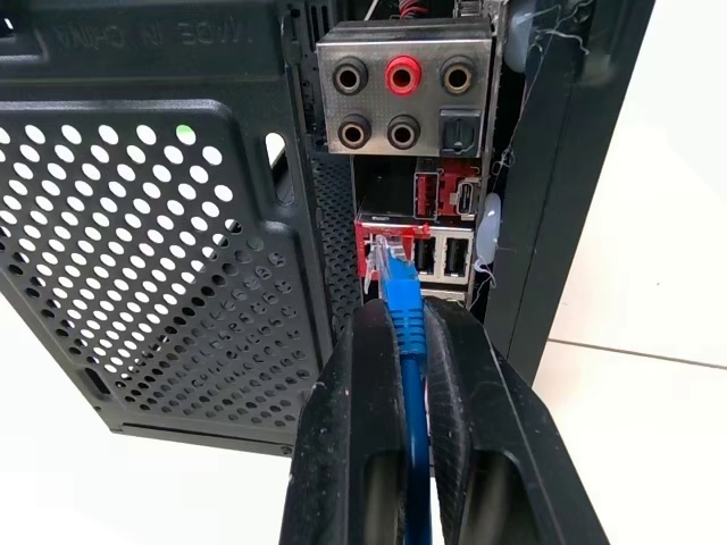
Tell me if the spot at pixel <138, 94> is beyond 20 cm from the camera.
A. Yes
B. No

B. No

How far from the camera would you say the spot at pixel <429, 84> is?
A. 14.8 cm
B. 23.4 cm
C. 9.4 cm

C. 9.4 cm

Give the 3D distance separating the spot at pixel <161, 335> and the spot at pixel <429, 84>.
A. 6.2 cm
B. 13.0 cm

B. 13.0 cm

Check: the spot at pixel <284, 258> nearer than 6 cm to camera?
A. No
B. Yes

A. No

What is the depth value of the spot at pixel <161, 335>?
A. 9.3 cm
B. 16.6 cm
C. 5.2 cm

B. 16.6 cm

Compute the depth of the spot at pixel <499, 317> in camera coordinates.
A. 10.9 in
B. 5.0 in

B. 5.0 in

